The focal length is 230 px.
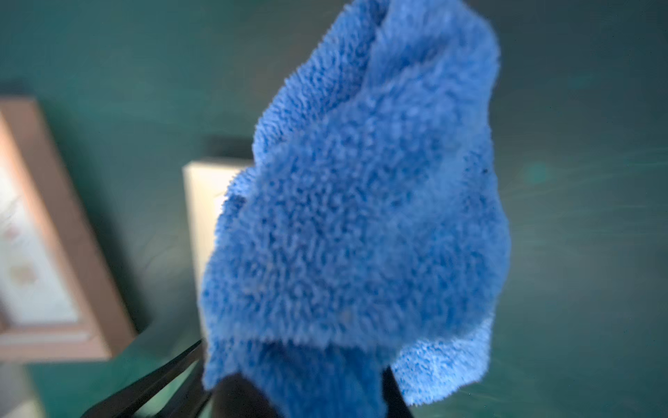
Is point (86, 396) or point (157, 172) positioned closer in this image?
point (157, 172)

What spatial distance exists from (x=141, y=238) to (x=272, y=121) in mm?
181

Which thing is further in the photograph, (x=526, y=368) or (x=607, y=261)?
(x=526, y=368)

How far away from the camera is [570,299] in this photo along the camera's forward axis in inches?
5.99

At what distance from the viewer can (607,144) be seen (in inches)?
4.97

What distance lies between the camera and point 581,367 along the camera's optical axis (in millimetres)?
166

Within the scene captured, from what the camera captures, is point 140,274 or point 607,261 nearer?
point 607,261

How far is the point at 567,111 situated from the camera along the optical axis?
0.124 m

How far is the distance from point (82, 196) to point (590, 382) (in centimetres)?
40.0

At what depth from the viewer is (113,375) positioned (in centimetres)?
23.2

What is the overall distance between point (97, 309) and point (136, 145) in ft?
0.442

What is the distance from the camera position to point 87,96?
15.9 centimetres

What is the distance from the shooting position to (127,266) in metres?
0.192

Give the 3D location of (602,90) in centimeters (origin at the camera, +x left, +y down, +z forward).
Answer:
(-14.0, -5.6, 12.0)

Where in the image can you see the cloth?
(361, 217)

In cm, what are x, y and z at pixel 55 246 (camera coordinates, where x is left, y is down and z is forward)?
(20.2, 2.8, 17.1)

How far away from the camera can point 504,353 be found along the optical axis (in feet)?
0.555

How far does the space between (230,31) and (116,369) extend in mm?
302
